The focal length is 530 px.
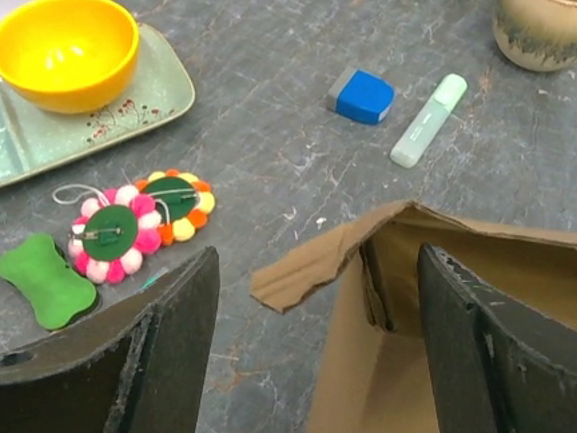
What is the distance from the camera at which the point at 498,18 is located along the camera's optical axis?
481 mm

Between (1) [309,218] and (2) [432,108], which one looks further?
(2) [432,108]

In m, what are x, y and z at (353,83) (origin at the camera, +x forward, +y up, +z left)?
(0.461, 0.119, -0.058)

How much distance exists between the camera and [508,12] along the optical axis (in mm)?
465

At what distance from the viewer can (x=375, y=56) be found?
0.512 meters

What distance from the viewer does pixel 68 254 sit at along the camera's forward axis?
0.391 m

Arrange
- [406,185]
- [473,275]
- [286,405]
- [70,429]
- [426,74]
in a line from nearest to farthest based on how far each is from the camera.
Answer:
[70,429] → [473,275] → [286,405] → [406,185] → [426,74]

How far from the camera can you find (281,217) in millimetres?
413

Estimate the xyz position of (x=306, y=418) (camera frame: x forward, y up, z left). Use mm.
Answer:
(336, -128, -12)

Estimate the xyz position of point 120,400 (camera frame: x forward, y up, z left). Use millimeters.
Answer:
(83, -28, 25)

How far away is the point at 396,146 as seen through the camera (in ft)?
1.439

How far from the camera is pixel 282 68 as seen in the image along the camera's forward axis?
50.0 cm

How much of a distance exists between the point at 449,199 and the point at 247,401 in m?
0.222

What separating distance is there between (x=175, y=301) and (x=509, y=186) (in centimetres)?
38.6

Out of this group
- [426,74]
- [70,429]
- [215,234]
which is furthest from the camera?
[426,74]

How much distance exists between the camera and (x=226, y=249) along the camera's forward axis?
1.304 ft

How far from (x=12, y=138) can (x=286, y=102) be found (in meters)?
0.228

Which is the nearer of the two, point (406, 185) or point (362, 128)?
point (406, 185)

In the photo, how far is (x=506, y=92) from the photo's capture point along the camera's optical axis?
19.25 inches

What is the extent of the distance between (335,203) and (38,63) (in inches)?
10.60

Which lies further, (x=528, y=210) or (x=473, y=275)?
(x=528, y=210)

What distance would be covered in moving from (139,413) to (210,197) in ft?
1.054

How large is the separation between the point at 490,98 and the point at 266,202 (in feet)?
0.798
